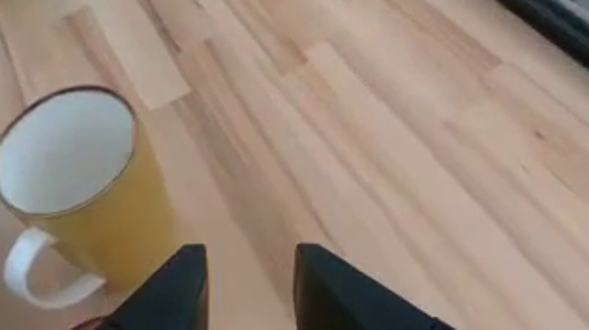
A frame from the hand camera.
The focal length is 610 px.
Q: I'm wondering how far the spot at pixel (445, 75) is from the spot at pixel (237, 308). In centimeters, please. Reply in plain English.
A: The distance separating the spot at pixel (237, 308) and the spot at pixel (445, 75) is roughly 24.4 centimetres.
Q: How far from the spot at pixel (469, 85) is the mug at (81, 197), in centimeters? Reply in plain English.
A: distance from the mug at (81, 197) to the spot at pixel (469, 85) is roughly 30.5 centimetres
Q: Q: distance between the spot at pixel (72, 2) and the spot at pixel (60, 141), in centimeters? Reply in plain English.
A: Between the spot at pixel (72, 2) and the spot at pixel (60, 141), the distance is 31.2 centimetres.
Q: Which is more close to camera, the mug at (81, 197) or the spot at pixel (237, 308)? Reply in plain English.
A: Looking at the mug at (81, 197) and the spot at pixel (237, 308), what sits nearer the lens is the mug at (81, 197).
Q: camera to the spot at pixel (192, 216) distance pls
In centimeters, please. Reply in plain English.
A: The estimated depth of the spot at pixel (192, 216) from the camera is 44.2 centimetres.
